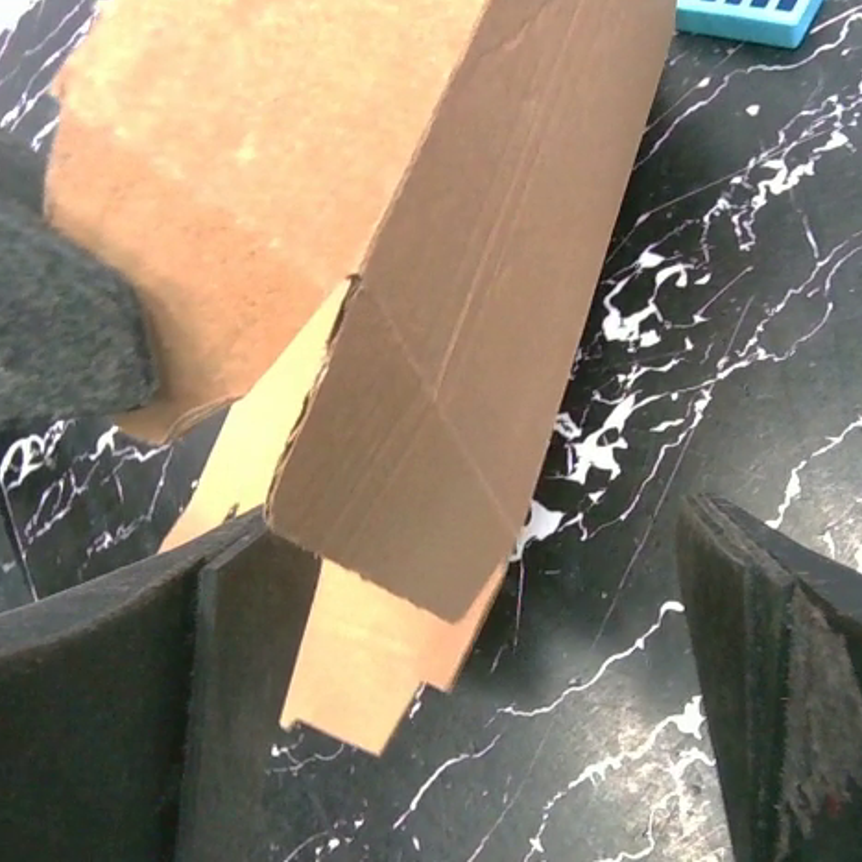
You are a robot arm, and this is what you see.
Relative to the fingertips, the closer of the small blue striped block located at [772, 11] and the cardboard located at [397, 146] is the cardboard.
